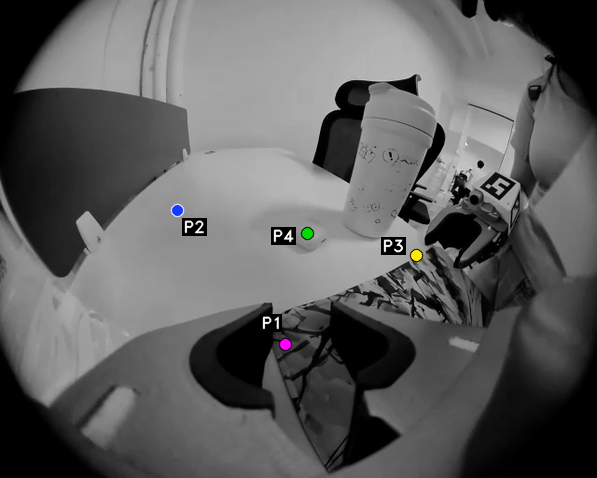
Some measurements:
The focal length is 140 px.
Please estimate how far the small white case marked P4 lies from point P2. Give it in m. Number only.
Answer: 0.227
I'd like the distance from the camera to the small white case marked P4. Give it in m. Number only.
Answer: 0.165
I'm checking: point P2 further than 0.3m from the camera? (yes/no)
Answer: no
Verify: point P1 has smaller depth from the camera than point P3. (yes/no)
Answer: yes
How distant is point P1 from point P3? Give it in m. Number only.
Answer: 0.221
